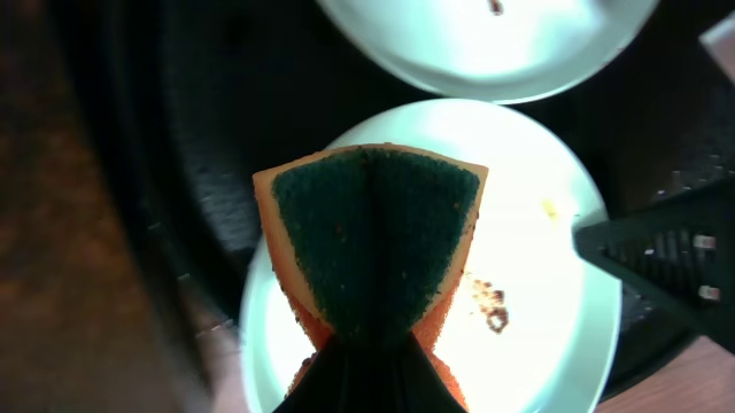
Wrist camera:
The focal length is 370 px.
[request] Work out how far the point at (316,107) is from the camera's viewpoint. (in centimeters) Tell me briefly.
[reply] The camera is 17.0 centimetres from the point at (316,107).
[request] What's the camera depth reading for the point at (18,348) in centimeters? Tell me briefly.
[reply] The depth is 16.0 centimetres.
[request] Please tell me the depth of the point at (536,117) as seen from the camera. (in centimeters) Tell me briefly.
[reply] The point at (536,117) sits about 19.2 centimetres away.
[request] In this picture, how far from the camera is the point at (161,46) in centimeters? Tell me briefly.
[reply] Depth: 15.3 centimetres.
